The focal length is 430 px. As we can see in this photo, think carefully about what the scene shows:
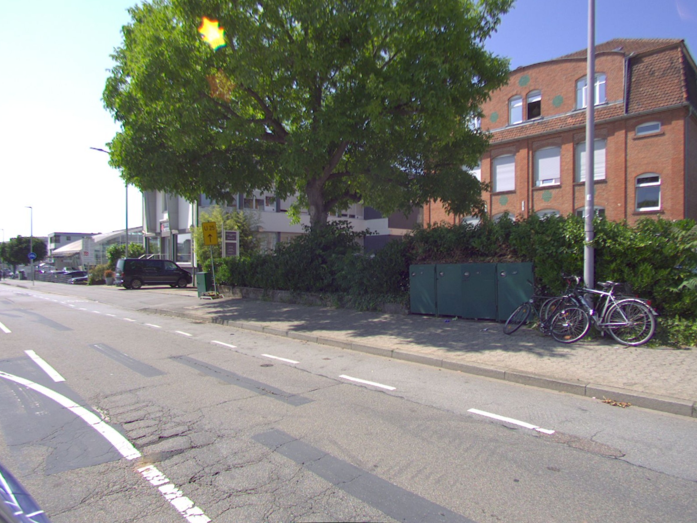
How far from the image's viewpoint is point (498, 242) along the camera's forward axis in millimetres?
9620

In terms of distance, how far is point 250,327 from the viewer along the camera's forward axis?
10721mm

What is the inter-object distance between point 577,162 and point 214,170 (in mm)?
22781

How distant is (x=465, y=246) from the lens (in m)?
10.1

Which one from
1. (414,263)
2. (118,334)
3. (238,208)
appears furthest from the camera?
(238,208)

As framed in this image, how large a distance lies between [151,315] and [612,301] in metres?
14.1

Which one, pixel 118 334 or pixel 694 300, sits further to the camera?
pixel 118 334

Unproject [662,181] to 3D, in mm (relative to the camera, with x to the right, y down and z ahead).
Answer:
(17115, -4243, 23881)

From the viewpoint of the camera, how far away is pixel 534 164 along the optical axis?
95.5 feet

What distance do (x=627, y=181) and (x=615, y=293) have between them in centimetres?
2195

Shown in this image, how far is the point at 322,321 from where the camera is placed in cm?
1094

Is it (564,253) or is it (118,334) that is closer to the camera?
(564,253)

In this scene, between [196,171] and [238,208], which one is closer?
[196,171]

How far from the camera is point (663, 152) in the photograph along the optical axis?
23888mm

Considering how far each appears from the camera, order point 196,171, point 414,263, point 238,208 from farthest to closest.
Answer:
point 238,208 → point 196,171 → point 414,263

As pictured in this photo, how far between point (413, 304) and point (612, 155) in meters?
21.5

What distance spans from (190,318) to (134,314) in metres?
3.70

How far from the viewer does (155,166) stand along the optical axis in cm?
1302

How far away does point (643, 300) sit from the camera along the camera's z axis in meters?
6.95

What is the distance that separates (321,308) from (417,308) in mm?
3353

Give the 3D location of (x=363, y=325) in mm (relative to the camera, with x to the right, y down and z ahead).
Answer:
(328, 1428, 9906)

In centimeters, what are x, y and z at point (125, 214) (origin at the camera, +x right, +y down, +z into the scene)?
(-1640, -336, 3176)

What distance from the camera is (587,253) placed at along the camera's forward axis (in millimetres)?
7903
